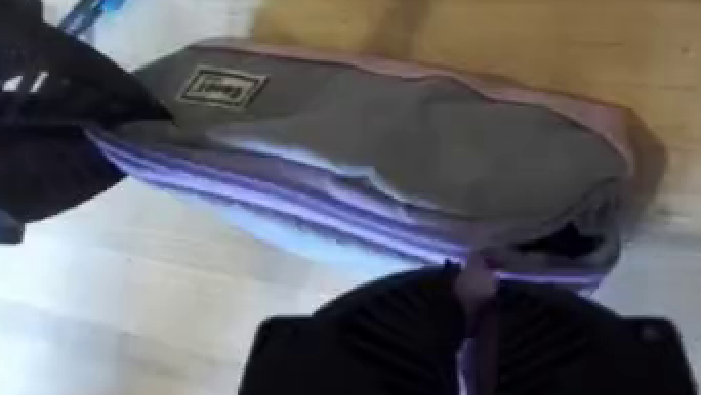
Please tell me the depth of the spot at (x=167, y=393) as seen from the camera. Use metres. About 0.435 metres.
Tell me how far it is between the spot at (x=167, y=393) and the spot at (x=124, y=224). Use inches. Around 3.9 inches.
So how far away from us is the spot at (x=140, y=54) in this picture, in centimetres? It's roughly 42.7 centimetres from the lens.
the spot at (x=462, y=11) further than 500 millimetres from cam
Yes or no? No.
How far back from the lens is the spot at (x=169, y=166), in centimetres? Roughly 27.7 centimetres.
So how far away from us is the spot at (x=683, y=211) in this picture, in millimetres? 272 millimetres.
